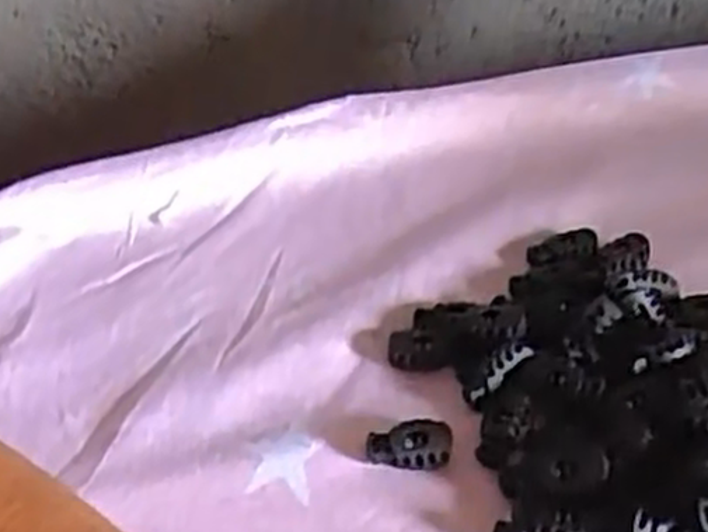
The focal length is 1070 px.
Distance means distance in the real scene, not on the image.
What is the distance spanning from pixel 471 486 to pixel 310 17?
19.82 inches

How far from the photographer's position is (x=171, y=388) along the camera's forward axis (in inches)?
15.27

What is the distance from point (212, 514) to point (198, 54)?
50.4 cm

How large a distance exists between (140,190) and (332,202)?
0.083 meters

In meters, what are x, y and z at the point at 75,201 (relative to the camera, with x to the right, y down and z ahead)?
(-0.118, -0.027, 0.447)

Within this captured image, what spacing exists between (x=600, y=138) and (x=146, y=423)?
9.55 inches

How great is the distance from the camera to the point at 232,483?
35.8 cm

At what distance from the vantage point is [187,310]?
41.8 centimetres

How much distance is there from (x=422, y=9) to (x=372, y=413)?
0.483 metres

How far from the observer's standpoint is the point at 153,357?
0.401m

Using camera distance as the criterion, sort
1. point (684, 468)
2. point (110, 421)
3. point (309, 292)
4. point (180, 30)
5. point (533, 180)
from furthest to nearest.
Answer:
point (180, 30) → point (533, 180) → point (309, 292) → point (110, 421) → point (684, 468)

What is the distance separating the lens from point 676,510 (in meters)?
0.328

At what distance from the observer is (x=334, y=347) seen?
0.399 meters

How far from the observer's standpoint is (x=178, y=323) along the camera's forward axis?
16.26 inches

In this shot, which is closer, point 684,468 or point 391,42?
point 684,468

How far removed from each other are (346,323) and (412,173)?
0.091 m

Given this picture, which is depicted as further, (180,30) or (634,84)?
(180,30)

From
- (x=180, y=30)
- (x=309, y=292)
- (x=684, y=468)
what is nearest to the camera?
(x=684, y=468)

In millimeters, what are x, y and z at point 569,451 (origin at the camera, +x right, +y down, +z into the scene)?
(70, 60, 348)

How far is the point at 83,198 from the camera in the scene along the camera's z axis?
0.447m

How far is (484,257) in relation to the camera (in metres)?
0.434

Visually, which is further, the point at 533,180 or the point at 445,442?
the point at 533,180

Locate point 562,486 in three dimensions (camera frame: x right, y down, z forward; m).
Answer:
(0.066, 0.069, 0.338)
